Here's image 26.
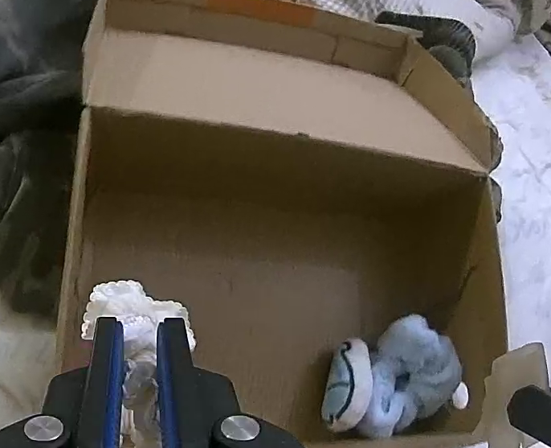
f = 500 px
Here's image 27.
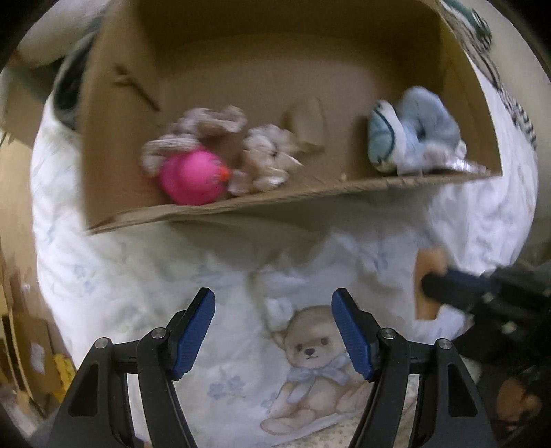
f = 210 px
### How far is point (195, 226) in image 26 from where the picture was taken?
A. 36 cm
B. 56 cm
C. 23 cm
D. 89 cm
A.

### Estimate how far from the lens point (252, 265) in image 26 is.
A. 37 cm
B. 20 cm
A.

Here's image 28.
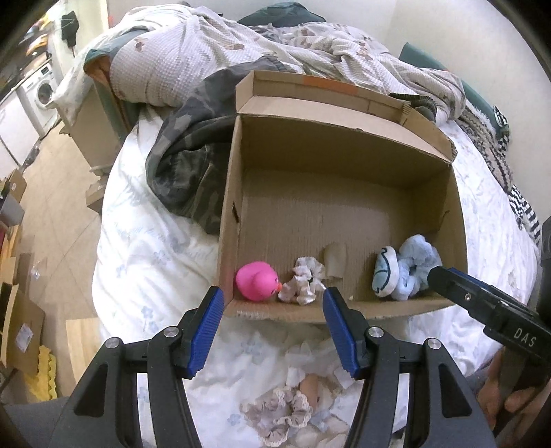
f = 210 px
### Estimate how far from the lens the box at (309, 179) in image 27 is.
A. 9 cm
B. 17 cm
B.

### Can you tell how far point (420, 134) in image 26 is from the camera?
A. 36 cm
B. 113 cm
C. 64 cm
A.

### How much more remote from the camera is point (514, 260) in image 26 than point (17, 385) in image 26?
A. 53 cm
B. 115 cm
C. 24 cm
C.

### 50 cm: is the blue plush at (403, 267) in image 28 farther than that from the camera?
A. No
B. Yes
A.

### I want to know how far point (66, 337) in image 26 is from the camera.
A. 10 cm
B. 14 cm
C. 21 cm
C.

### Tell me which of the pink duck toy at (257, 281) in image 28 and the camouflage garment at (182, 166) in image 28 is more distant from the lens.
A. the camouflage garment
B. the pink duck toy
A.

